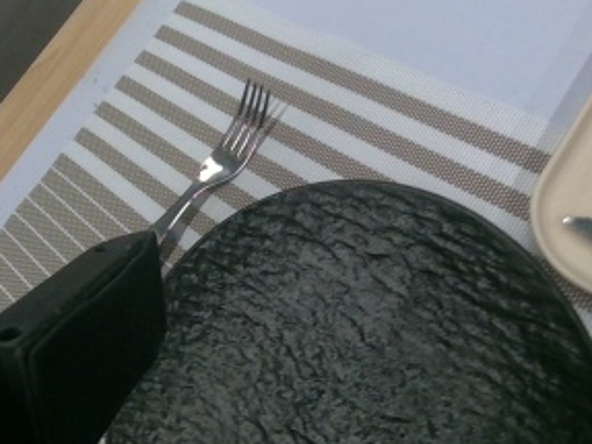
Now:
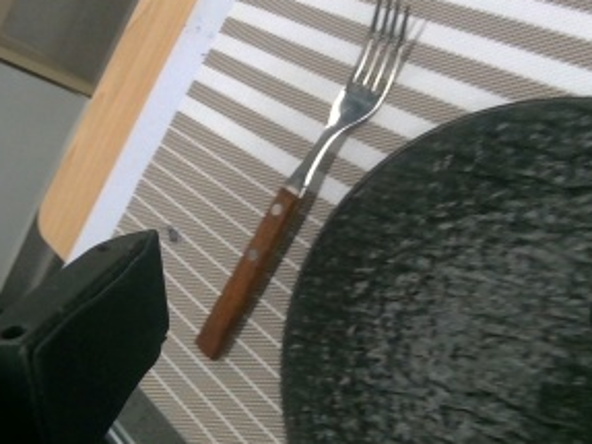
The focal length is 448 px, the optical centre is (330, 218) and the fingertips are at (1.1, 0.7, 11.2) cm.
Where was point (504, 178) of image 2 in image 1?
[324, 242]
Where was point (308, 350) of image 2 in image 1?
[142, 385]
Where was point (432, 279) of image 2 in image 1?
[259, 327]
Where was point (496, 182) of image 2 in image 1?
[317, 245]
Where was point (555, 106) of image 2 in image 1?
[364, 186]
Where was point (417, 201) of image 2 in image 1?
[253, 256]
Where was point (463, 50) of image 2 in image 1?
[312, 132]
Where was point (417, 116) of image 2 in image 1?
[269, 182]
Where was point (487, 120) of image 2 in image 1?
[314, 192]
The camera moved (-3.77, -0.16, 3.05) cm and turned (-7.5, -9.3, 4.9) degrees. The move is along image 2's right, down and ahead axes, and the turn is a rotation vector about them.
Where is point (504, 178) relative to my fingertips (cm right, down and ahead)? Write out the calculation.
Match in image 1: (324, 242)
Lens distortion: small
With the camera's turn undone = (324, 242) rotated by (7.5, 9.3, -4.9) degrees = (397, 180)
Disparity in x = 397 − 504 = -107 px
Pixels from centre = 397 − 330 = 67 px
Depth = (focal length × move right − pixels from centre × move ahead) ÷ disparity = (448 × (-3.77) − 67 × 3.05) ÷ (-107) = (-1688.96 − 204.35) ÷ (-107) = -1893.31 ÷ (-107) = 17.7 cm
Right of the camera = (x − centre x) × depth ÷ focal length = (504 − 330) × 17.7 ÷ 448 = 6.9 cm
Down from the camera = (y − centre y) × depth ÷ focal length = (178 − 218) × 17.7 ÷ 448 = -1.6 cm
From the fingertips = (right, down, depth) − fingertips = (6.9, -1.6, 17.7) − (1.1, 0.7, 11.2) = (5.8, -2.3, 6.5) cm
Between the fingers? no
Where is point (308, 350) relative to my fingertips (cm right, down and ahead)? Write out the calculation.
Match in image 1: (142, 385)
Lens distortion: small
With the camera's turn undone = (142, 385) rotated by (7.5, 9.3, -4.9) degrees = (239, 326)
Disparity in x = 239 − 308 = -69 px
Pixels from centre = 239 − 330 = -91 px
Depth = (focal length × move right − pixels from centre × move ahead) ÷ disparity = (448 × (-3.77) − (-91) × 3.05) ÷ (-69) = (-1688.96 − (-277.55)) ÷ (-69) = -1411.41 ÷ (-69) = 20.5 cm
Right of the camera = (x − centre x) × depth ÷ focal length = (308 − 330) × 20.5 ÷ 448 = -1.0 cm
Down from the camera = (y − centre y) × depth ÷ focal length = (350 − 218) × 20.5 ÷ 448 = 6.0 cm
From the fingertips = (right, down, depth) − fingertips = (-1.0, 6.0, 20.5) − (1.1, 0.7, 11.2) = (-2.1, 5.3, 9.3) cm
Between the fingers? no
